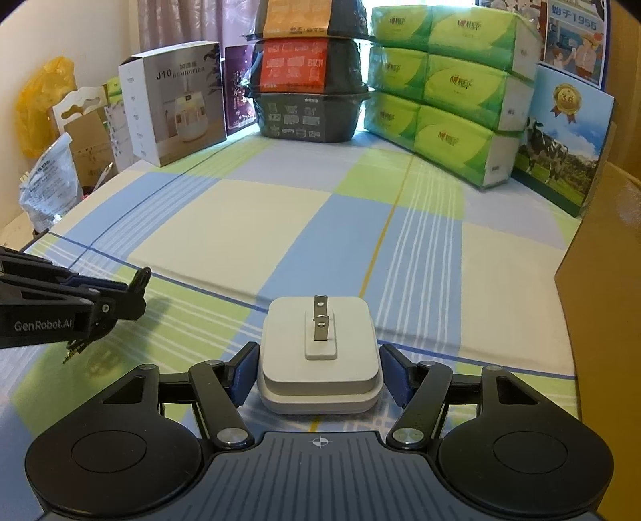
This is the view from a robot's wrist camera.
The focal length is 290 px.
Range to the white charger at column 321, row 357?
About 12cm from the camera.
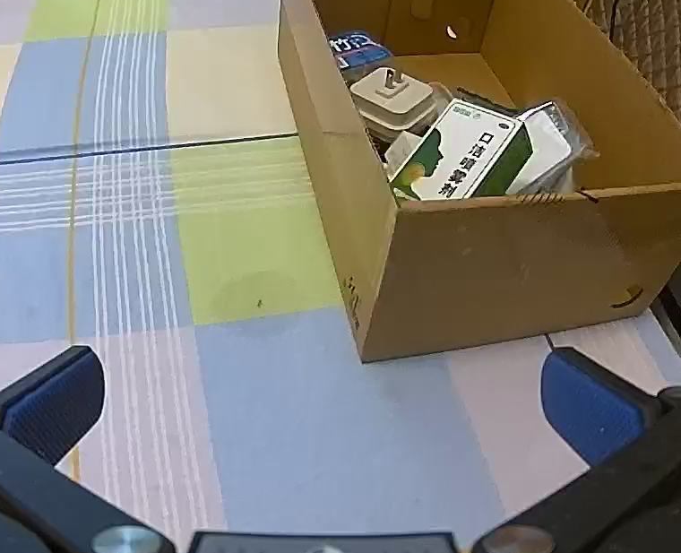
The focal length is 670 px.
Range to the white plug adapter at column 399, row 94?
About 53cm from the camera.
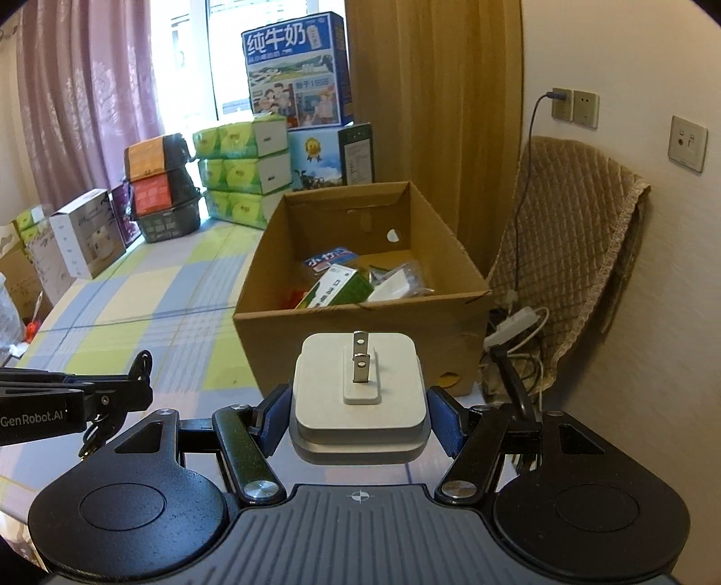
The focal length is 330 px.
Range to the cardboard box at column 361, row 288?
About 33cm from the camera.
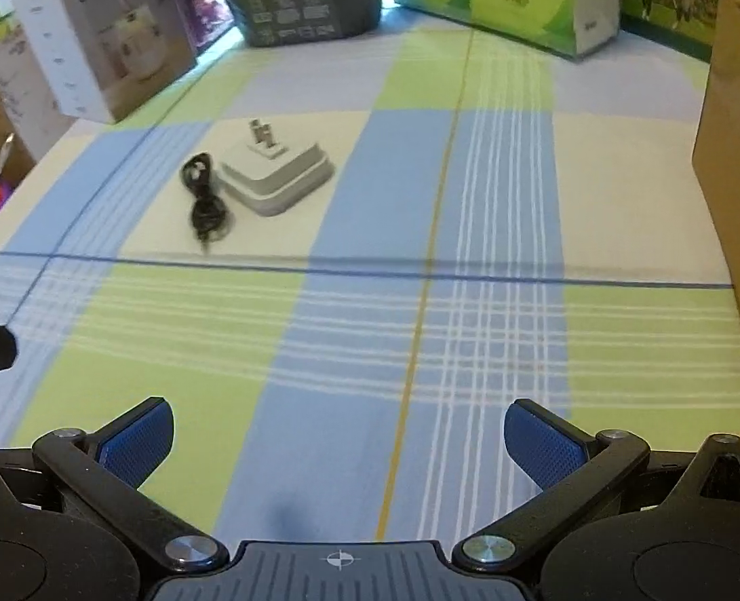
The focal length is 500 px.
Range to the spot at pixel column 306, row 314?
About 27cm from the camera.
